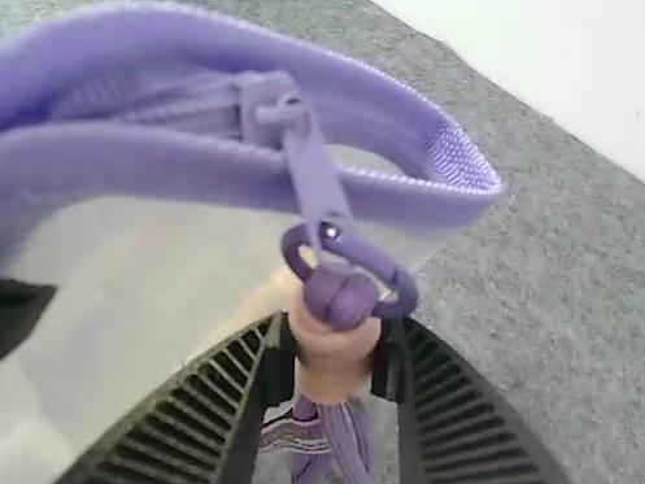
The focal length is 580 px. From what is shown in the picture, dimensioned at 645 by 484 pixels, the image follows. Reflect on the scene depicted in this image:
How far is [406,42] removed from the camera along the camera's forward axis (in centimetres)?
48.8

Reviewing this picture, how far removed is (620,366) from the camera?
1.062 ft

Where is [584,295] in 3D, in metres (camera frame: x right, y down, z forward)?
(0.159, 0.032, 0.350)

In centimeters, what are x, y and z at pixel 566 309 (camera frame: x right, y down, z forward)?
(14.4, 4.0, 34.3)

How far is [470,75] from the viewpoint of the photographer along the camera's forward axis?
0.472 metres

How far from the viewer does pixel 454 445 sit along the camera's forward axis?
0.287 feet

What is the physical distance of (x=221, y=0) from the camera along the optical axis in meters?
0.488

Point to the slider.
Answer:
(270,112)

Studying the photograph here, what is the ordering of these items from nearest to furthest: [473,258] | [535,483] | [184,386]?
[535,483]
[184,386]
[473,258]

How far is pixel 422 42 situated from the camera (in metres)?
0.491

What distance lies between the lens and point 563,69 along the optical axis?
0.437m

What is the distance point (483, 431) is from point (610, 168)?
1.289 ft

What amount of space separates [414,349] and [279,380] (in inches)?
1.11

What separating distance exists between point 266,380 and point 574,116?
0.410 metres

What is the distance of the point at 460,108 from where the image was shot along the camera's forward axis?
444 mm

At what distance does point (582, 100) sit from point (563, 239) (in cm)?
13.0

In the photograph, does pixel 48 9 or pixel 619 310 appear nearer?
pixel 619 310
